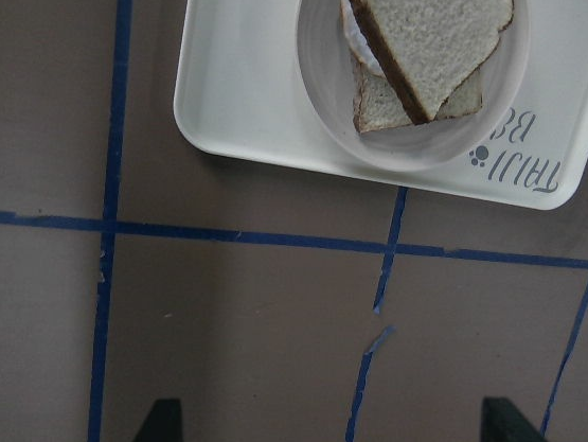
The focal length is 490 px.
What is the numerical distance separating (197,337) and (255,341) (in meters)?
0.051

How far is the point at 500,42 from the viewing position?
1.374 feet

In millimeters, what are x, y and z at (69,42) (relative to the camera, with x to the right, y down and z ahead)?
(-154, -122, 337)

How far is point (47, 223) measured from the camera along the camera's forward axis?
1.186 ft

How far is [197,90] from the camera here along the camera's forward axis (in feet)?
1.202

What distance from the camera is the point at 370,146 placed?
0.409 m

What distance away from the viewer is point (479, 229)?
0.467 m

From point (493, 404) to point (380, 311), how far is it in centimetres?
31.9

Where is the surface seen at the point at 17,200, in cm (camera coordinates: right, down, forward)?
(-19.9, -1.4, 35.2)

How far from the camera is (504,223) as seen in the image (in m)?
0.474

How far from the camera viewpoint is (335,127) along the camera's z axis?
0.396 meters

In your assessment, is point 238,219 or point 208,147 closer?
point 208,147

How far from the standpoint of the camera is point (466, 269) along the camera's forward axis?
47.3 cm

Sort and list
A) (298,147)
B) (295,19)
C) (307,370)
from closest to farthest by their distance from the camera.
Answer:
(295,19)
(298,147)
(307,370)

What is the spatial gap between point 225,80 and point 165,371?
24.5 centimetres

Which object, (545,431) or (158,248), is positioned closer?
(158,248)

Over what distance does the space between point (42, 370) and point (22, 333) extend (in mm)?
35

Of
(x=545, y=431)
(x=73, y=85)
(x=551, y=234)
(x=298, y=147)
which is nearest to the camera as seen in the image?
(x=73, y=85)

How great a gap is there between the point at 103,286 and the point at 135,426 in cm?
13.2

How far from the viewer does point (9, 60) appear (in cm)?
33.0

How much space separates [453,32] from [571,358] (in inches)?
15.39

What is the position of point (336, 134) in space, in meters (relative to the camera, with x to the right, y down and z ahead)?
(0.034, -0.069, 0.396)

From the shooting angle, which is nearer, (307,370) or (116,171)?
(116,171)
